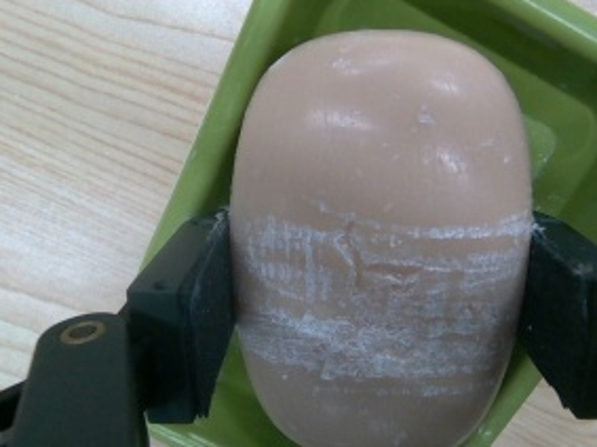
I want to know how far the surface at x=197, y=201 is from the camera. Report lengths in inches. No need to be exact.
From the viewpoint of this photo, the surface at x=197, y=201 is 4 inches away.
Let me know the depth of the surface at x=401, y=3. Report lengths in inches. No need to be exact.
In camera coordinates, the surface at x=401, y=3 has a depth of 4 inches.
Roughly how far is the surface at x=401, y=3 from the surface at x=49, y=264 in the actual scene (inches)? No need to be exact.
Between the surface at x=401, y=3 and the surface at x=49, y=264, the distance is 5 inches.
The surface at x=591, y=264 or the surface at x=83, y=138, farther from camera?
Between the surface at x=591, y=264 and the surface at x=83, y=138, the one lying at greater depth is the surface at x=83, y=138.
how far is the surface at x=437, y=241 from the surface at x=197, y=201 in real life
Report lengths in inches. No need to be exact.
Measured point to point, the surface at x=197, y=201 and the surface at x=437, y=241 are 2 inches apart.
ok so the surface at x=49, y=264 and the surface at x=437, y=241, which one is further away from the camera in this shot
As for the surface at x=49, y=264 and the surface at x=437, y=241, the farther away is the surface at x=49, y=264.
